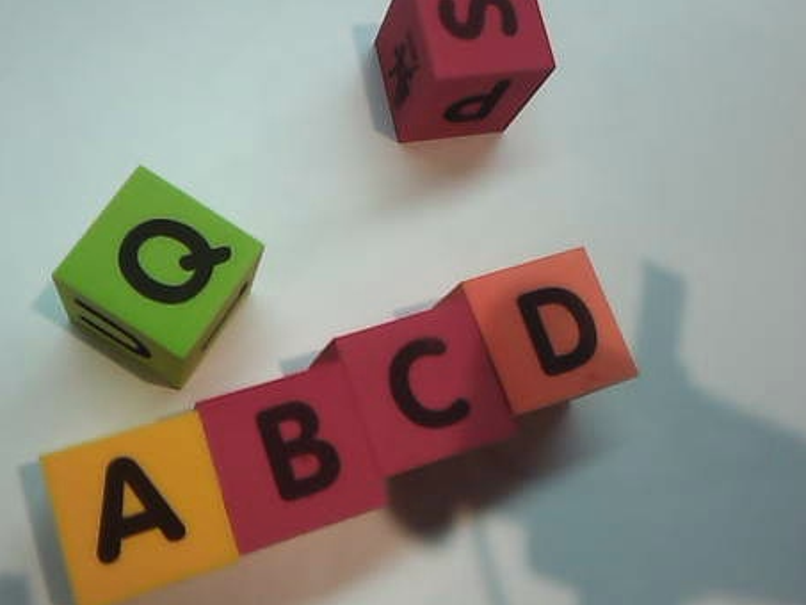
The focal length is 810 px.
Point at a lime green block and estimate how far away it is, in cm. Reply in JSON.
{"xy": [161, 269], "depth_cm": 26.7}
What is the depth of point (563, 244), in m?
0.350
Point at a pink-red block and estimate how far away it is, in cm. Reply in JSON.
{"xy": [465, 56], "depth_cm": 30.6}
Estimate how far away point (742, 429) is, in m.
0.341
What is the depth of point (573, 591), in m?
0.311
